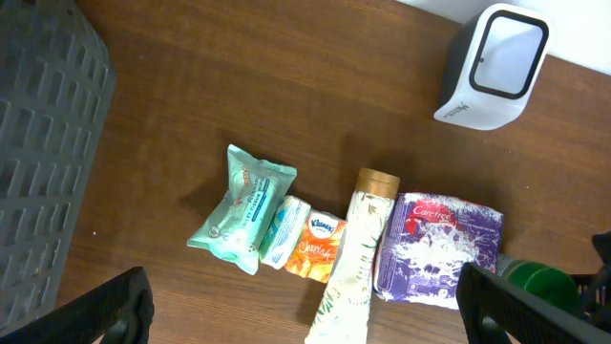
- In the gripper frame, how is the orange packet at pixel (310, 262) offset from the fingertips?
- You'd move 0.2 inches right, 6.7 inches down and 7.7 inches forward.
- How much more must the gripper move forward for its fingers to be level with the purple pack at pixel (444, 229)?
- It's 8.0 inches.
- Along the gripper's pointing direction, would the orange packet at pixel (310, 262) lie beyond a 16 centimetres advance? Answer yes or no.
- Yes.
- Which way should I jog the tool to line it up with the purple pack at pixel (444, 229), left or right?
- Going by the photo, right.
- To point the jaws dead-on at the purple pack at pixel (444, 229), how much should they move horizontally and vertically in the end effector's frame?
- The sideways and vertical offset from the gripper's axis to the purple pack at pixel (444, 229) is 5.9 inches right and 5.2 inches down.
